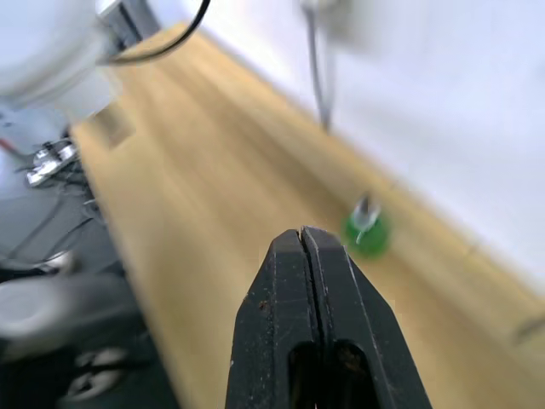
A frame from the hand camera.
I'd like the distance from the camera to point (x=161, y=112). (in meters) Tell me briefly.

From the viewpoint of this photo, point (x=161, y=112) is 0.517 m away.

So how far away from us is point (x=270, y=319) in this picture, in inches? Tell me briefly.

The estimated depth of point (x=270, y=319) from the camera is 2.5 in.

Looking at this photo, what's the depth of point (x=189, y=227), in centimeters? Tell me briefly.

The range from the camera to point (x=189, y=227) is 39.3 cm.

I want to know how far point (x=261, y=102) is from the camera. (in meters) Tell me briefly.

Seen from the camera, point (x=261, y=102) lies at a depth of 0.486 m.

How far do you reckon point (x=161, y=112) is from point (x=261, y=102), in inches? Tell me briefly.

Taking depth into account, point (x=161, y=112) and point (x=261, y=102) are 6.3 in apart.

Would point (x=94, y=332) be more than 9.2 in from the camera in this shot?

Yep.

